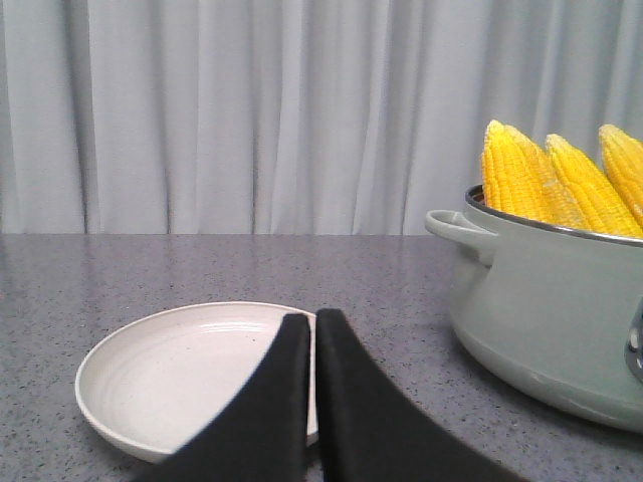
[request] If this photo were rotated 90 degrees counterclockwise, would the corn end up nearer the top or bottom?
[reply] top
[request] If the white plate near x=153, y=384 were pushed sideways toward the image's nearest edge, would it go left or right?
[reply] left
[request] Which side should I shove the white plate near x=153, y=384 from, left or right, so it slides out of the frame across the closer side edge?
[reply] right
